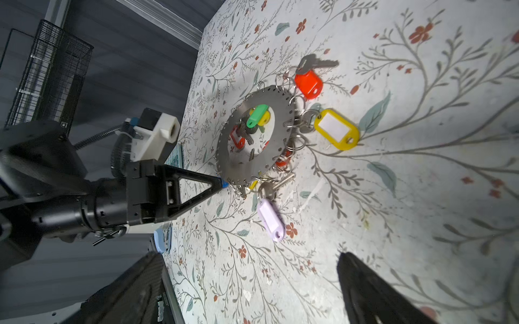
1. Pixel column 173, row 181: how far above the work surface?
3.6 inches
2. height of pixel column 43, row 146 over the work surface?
8.3 inches
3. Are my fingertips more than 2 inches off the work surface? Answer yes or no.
yes
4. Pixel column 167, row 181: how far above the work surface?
3.9 inches
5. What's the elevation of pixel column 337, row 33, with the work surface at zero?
0.0 inches
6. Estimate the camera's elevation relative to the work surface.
6.1 inches
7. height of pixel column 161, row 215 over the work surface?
3.9 inches
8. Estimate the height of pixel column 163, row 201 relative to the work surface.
4.0 inches
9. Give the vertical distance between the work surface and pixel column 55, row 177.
7.8 inches
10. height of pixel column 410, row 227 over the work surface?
0.0 inches
